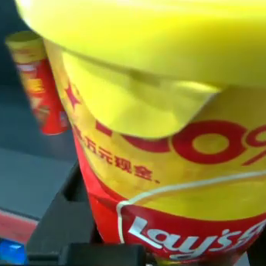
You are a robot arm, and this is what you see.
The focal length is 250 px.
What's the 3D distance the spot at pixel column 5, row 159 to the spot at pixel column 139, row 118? 51 cm
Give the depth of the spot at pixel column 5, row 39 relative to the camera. 56 cm
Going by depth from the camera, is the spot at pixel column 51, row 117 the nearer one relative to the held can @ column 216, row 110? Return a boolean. false
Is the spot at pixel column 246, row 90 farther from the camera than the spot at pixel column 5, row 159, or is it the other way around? the spot at pixel column 5, row 159
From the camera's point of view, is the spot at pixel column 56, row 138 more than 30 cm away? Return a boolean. true
